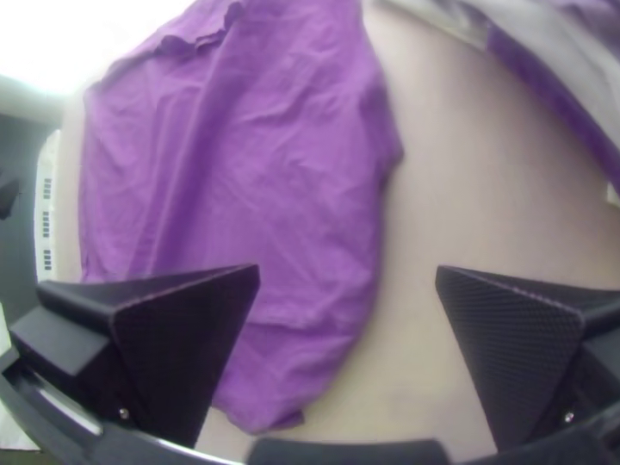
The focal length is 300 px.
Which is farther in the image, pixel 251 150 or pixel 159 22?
pixel 159 22

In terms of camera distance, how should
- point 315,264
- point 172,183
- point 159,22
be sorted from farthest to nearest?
point 159,22 > point 172,183 > point 315,264

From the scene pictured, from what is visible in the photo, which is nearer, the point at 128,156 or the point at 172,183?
the point at 172,183

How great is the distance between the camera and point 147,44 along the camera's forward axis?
0.346 meters

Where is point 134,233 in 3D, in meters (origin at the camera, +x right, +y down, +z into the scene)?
(-0.223, 0.008, 0.329)

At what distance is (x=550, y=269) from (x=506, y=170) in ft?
0.234

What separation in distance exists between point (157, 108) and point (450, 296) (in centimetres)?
36.2

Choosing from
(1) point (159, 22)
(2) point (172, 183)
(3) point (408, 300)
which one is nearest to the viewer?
(3) point (408, 300)

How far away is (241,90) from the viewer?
0.243 metres

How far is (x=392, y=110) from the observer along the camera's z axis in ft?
0.599

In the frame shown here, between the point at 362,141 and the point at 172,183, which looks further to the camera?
the point at 172,183

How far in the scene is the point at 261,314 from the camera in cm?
23.9

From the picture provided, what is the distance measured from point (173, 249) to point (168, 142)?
11.6 centimetres

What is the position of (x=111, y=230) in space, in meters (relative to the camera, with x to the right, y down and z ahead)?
(-0.293, 0.006, 0.364)

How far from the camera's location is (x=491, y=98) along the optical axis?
0.493ft

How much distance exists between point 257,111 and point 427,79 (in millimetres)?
141

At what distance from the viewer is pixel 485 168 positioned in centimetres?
15.6

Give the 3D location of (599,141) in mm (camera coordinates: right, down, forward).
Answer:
(149, -42, 92)

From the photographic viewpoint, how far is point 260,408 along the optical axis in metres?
0.230

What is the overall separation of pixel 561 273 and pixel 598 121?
3.92 inches

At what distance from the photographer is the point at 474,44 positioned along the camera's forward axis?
0.147m

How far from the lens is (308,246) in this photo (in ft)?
0.706

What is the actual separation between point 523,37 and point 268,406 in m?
0.311
